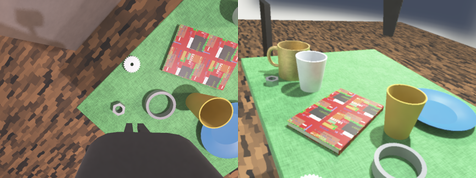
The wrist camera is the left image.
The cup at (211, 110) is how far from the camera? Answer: about 0.383 m
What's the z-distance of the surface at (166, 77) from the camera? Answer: about 0.409 m
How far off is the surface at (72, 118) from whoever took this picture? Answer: about 1.279 m
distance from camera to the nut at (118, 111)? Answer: about 0.428 m
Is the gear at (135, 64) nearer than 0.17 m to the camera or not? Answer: nope
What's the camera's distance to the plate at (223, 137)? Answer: about 0.444 m
